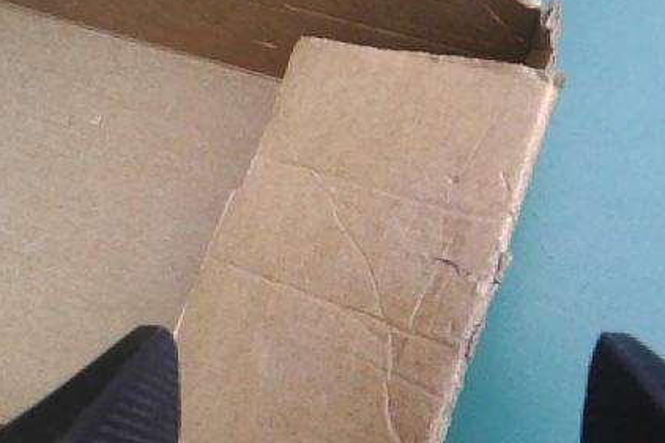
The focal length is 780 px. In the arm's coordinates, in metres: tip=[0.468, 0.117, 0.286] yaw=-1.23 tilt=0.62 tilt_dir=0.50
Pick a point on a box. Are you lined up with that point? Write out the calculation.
Box: at (215, 125)
Going straight down, the gripper lands at: (412, 383)
Error right in the image ~ -0.093 m
Error up in the image ~ 0.107 m
Image right, in the arm's axes = (cos(yaw), sin(yaw)) = (cos(-1.23), sin(-1.23)) = (0.334, -0.942)
Image up, in the arm's axes = (-sin(yaw), cos(yaw)) = (0.942, 0.334)
Move = error right * image right + error up * image up = -0.093 * (0.334, -0.942) + 0.107 * (0.942, 0.334) = (0.070, 0.123) m
Target = tip + move = (0.468, 0.117) + (0.070, 0.123) = (0.538, 0.240) m
Distance to move = sqrt(0.070**2 + 0.123**2) = 0.142 m
Lined up (within 0.02 m)? 0.142 >= 0.02, so no
